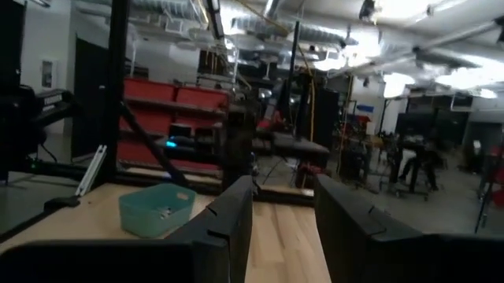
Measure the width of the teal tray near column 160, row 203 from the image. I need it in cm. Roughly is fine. Around 16 cm across.
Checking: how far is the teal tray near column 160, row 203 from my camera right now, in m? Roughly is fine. It's 0.60 m away.
